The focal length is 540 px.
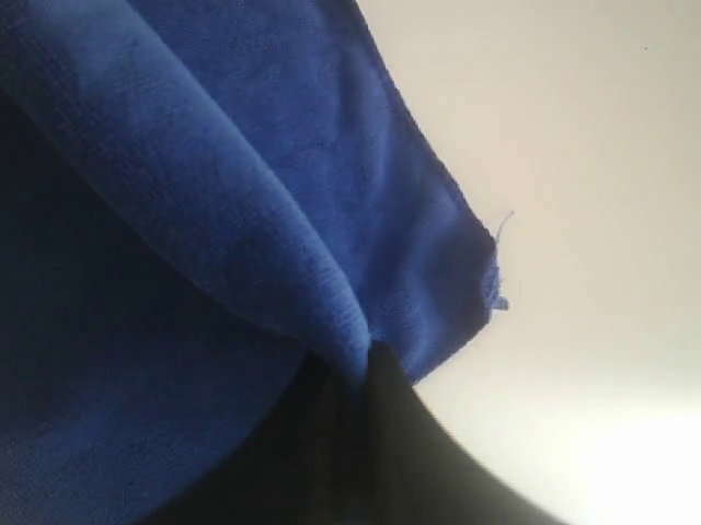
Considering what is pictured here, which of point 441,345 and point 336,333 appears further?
point 441,345

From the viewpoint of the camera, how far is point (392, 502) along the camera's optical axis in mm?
64

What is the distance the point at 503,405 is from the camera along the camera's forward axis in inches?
8.61

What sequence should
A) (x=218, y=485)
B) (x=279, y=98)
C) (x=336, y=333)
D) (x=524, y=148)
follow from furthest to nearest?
(x=524, y=148), (x=279, y=98), (x=336, y=333), (x=218, y=485)

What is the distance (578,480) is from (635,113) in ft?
0.626

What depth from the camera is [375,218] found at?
0.205 metres

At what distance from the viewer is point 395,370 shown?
0.102m

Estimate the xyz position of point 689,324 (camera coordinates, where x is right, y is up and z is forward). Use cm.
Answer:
(17.7, -4.5, 28.4)

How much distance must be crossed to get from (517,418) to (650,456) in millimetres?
82

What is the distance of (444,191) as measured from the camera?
0.219 metres

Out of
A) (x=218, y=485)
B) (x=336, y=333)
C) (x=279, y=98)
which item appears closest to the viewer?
(x=218, y=485)

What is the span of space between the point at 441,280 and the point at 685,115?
0.209 m

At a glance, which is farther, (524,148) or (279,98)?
(524,148)

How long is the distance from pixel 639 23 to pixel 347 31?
0.202 metres

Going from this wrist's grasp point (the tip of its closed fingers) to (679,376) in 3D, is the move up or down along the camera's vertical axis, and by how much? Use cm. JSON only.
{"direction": "down", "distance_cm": 3.7}

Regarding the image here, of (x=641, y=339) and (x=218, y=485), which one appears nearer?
(x=218, y=485)

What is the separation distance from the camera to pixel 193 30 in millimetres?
178

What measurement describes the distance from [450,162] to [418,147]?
0.019 metres

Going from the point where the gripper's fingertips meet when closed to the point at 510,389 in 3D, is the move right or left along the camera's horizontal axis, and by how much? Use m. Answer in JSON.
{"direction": "right", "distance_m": 0.067}

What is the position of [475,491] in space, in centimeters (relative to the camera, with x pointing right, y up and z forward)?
(1.5, -3.1, 6.6)

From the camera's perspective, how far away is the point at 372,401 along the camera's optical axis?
9.0 centimetres

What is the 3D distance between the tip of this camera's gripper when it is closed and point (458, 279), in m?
0.106

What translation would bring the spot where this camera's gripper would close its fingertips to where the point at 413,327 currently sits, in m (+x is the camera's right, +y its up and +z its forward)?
(0.024, -0.001, 0.080)

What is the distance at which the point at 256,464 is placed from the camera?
2.79 inches

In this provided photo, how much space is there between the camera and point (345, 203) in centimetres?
19.9

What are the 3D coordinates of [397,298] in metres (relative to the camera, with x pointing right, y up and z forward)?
(0.018, -0.022, 0.201)

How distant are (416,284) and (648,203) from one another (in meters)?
0.158
